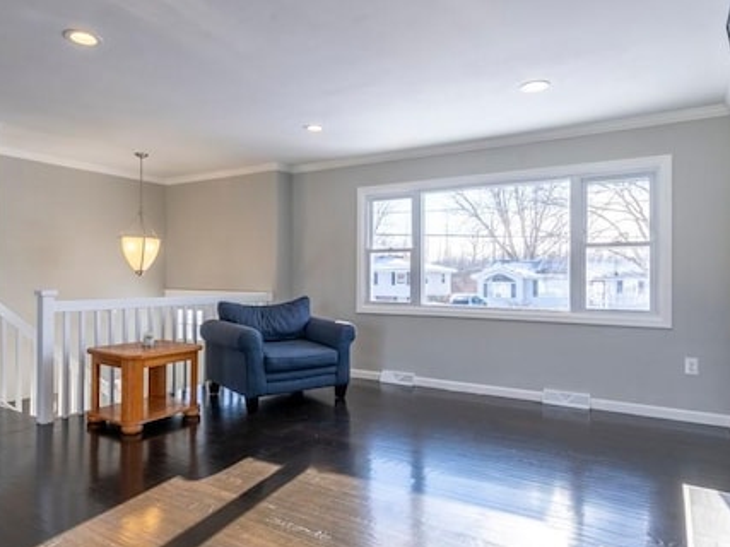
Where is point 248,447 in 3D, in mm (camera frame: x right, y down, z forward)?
(-731, 1091, 3301)

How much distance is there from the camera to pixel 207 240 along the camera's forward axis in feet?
21.0

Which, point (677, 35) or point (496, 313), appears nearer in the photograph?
point (677, 35)

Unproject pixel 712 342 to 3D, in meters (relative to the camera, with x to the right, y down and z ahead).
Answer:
(2.52, 0.51, 3.96)

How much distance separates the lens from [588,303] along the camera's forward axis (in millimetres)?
4471

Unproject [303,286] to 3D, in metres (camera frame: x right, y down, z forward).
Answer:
(-0.70, 0.15, 5.99)

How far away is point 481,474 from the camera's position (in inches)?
114

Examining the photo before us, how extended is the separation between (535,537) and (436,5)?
236 cm

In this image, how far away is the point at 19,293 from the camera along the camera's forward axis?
528 cm

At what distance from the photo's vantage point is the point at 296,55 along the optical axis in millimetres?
3028

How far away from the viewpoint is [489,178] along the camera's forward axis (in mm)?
4901

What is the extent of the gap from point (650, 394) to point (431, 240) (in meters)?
2.28

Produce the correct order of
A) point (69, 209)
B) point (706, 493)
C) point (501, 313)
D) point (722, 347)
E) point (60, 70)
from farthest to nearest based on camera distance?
1. point (69, 209)
2. point (501, 313)
3. point (722, 347)
4. point (60, 70)
5. point (706, 493)

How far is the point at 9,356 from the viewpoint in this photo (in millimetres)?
4553

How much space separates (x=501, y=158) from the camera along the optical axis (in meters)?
4.86

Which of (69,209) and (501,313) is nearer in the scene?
(501,313)

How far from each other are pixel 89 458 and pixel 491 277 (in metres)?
3.51

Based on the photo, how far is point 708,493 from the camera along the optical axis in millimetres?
2550

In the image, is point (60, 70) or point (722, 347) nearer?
point (60, 70)

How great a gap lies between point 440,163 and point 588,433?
2.74m

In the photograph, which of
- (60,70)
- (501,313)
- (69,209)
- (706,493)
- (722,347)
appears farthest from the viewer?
(69,209)

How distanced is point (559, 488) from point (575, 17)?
2.31 m

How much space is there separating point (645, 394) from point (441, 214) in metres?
2.32
